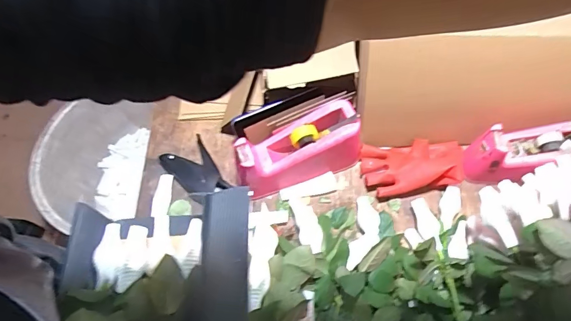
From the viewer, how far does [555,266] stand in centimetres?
36.4

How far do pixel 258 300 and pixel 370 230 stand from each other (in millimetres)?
197

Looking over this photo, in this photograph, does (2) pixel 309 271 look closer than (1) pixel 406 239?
Yes

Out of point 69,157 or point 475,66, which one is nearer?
point 475,66

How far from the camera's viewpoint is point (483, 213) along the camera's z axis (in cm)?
46.2

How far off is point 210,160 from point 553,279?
1.699 feet

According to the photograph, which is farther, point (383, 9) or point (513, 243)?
point (513, 243)

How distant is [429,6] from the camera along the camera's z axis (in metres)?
0.14

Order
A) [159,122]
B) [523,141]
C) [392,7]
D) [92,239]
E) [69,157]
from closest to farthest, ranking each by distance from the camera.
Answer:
[392,7], [92,239], [523,141], [159,122], [69,157]

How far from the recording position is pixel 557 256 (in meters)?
0.36

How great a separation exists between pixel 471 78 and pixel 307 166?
0.28 metres

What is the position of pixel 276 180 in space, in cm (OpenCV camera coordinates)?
(-1.1, 3.1, 62.4)

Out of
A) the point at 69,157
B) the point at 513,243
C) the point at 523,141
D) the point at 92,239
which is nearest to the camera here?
the point at 513,243

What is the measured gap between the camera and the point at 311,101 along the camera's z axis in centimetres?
62.3

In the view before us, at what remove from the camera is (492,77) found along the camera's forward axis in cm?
54.1

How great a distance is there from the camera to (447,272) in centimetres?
51.9

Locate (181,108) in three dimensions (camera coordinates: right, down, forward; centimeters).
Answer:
(-17.9, -9.4, 72.5)

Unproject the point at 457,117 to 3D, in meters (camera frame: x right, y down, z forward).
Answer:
(0.278, -0.070, 0.600)

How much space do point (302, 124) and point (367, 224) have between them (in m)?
0.18

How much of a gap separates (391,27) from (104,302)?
41.6 centimetres

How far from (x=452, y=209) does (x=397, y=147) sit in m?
0.14

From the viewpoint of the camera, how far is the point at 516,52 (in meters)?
0.51

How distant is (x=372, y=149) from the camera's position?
65.5 centimetres
